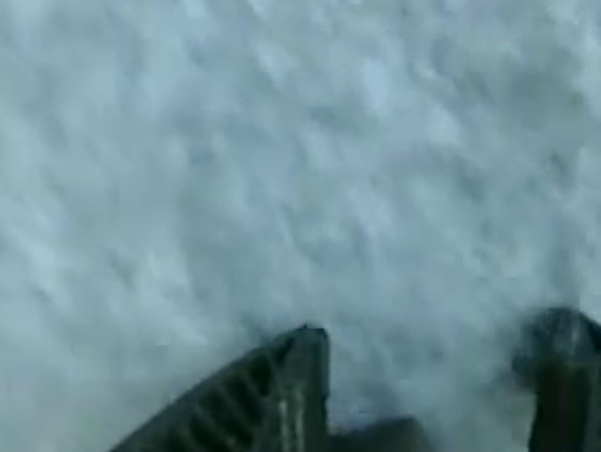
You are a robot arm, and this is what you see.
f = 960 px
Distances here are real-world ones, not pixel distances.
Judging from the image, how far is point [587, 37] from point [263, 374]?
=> My estimate is 58mm.
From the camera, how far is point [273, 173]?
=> About 130mm.
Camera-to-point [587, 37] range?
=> Its depth is about 119mm.
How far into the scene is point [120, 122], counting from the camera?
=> I'd say 130mm.
